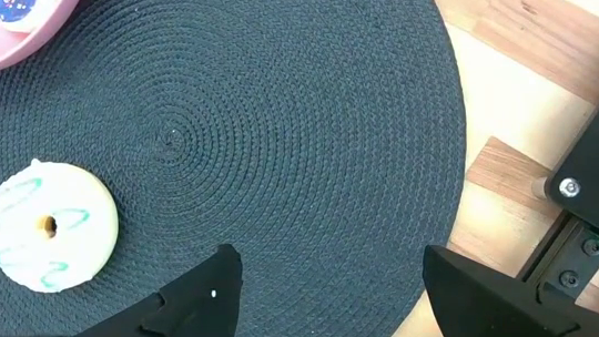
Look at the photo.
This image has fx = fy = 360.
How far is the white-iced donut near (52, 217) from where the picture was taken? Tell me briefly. 23.3 cm from the camera.
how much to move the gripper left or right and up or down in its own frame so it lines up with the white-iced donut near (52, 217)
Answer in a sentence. Move 17.1 cm left and 3.8 cm down.
